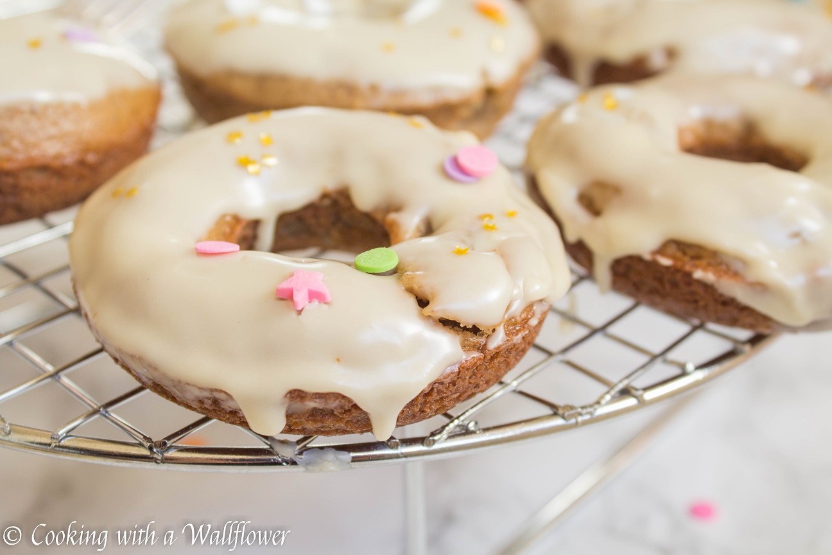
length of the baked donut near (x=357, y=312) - 3.1in.
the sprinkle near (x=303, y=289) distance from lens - 6.8in.
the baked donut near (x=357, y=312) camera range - 6.8in.
